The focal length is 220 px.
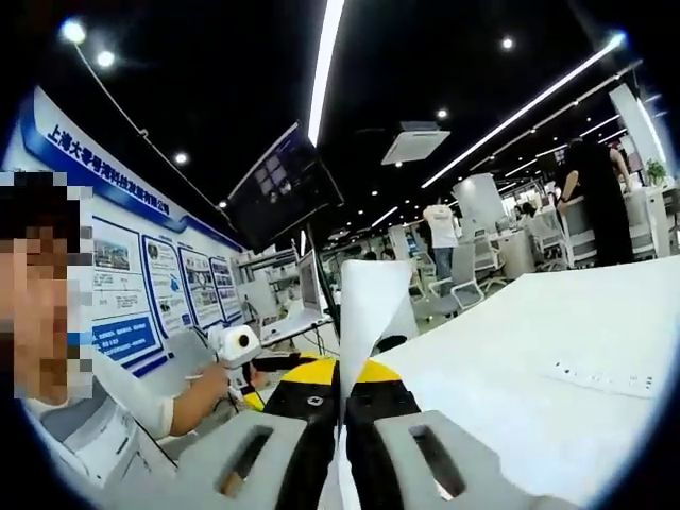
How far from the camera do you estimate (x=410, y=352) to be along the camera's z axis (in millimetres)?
584

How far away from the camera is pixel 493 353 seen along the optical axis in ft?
1.266

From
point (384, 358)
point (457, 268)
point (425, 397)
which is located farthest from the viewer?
point (457, 268)

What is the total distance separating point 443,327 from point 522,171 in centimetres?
661.0

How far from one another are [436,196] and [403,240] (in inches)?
70.76

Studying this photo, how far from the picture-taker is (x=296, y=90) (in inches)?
72.24

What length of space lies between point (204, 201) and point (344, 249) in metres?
3.160

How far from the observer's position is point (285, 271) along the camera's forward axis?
500.8cm

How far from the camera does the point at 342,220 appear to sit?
559.3 cm

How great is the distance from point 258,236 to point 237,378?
2.708ft

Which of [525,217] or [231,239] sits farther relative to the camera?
[231,239]

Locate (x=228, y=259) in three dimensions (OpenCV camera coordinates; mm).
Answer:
(-2387, 37, 4398)

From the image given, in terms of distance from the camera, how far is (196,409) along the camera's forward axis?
29.9 cm

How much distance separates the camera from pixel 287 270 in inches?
197.20

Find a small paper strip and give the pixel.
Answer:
[372, 308]

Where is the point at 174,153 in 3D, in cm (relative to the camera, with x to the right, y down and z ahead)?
(-203.0, -128.6, 196.6)

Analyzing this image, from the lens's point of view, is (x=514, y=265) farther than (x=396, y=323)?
Yes

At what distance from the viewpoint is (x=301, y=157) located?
752mm
